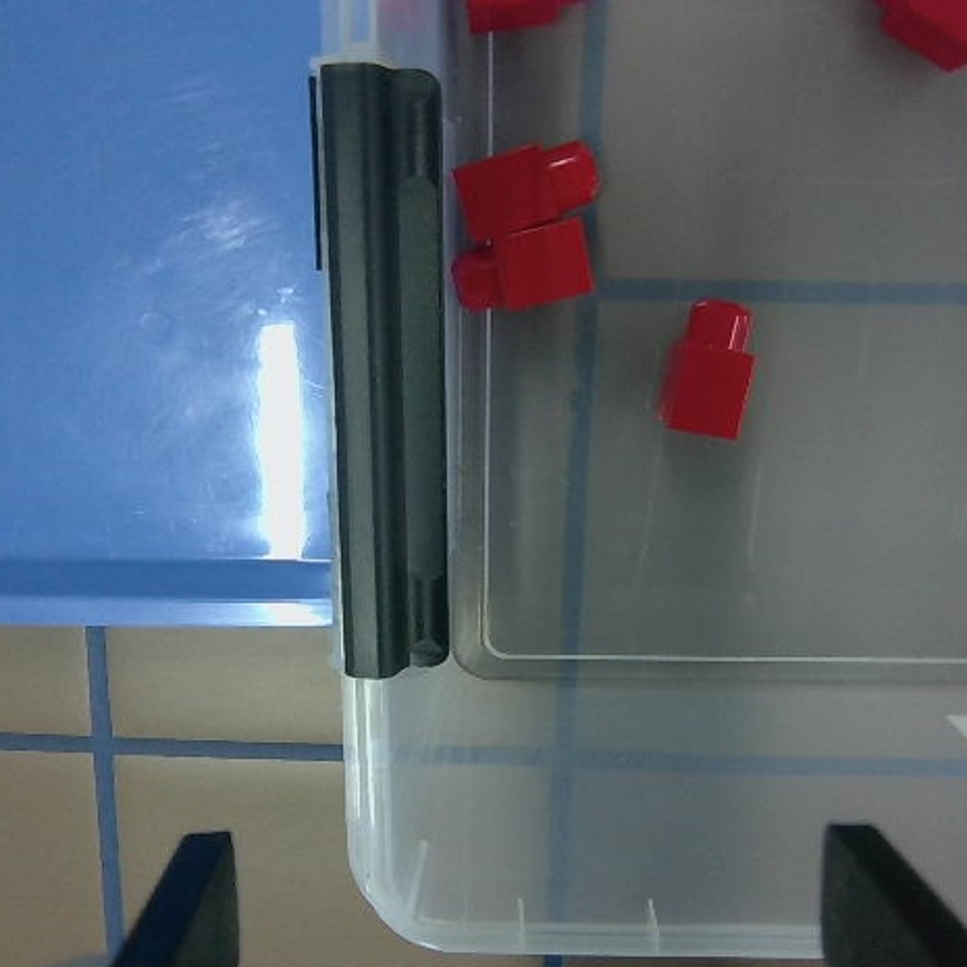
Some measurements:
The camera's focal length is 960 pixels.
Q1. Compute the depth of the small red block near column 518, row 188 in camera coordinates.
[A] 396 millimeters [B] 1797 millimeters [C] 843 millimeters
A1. [A]

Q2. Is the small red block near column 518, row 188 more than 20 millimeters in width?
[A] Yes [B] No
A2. [A]

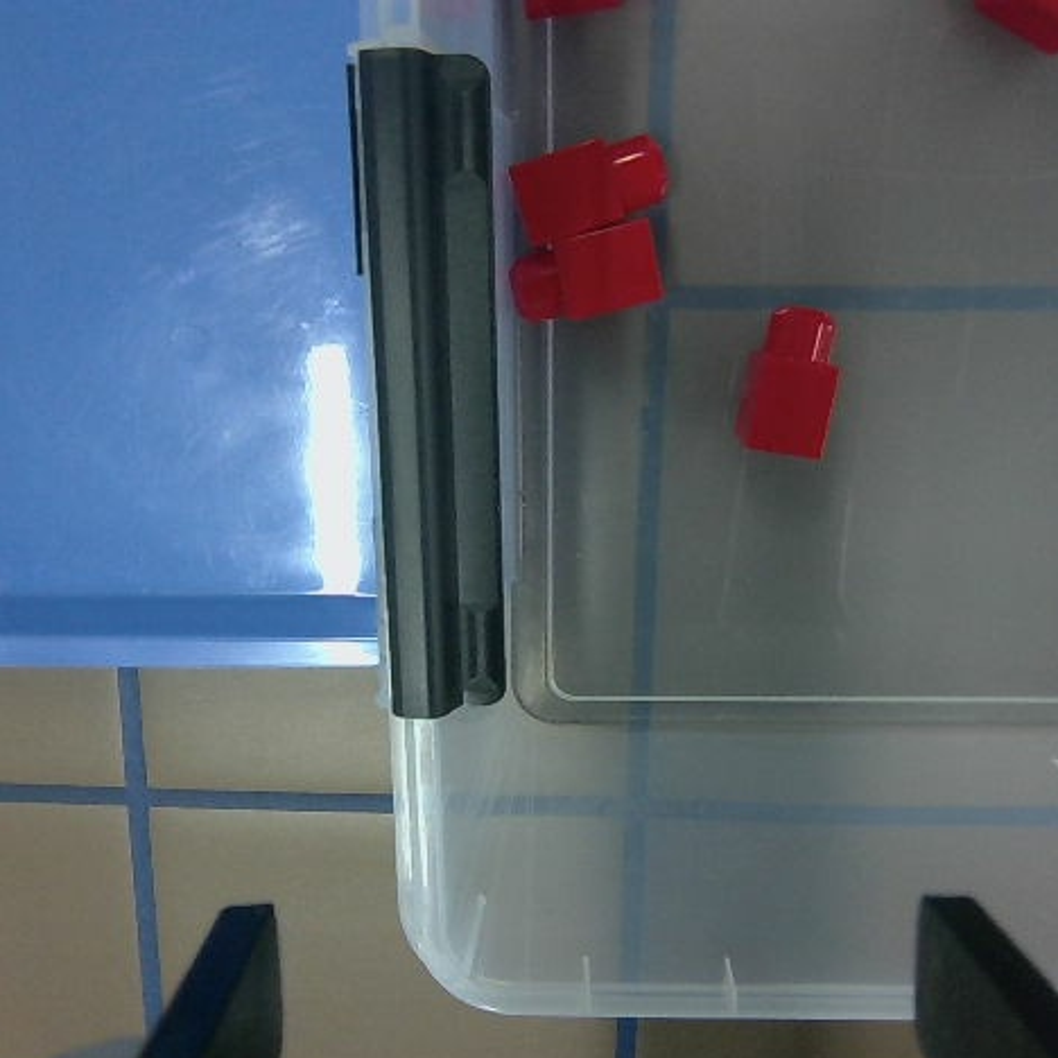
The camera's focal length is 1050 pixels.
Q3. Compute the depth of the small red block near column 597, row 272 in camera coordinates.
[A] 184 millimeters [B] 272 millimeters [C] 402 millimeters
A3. [C]

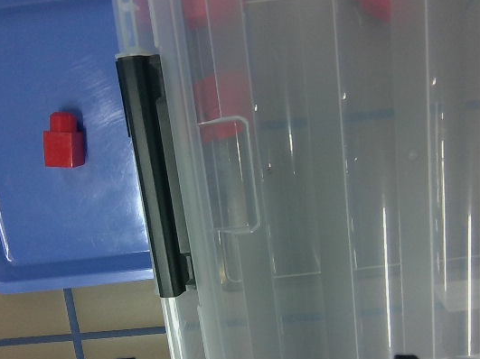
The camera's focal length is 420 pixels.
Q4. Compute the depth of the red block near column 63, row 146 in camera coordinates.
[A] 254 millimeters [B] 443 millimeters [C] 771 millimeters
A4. [B]

